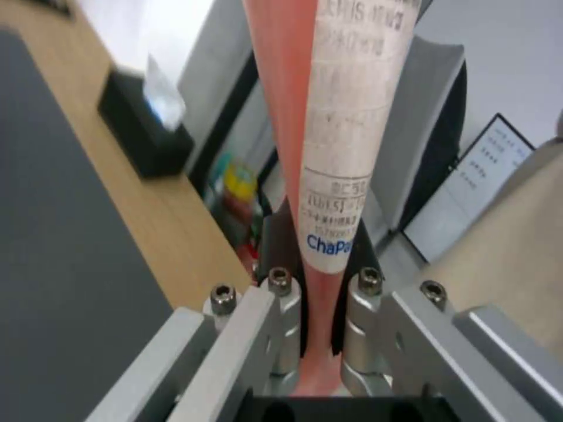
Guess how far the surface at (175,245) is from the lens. 603mm.
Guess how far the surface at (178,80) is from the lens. 827mm.
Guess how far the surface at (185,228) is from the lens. 645mm.
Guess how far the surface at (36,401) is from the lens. 338mm.
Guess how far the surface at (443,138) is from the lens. 1427mm.
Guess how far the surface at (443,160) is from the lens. 1542mm.
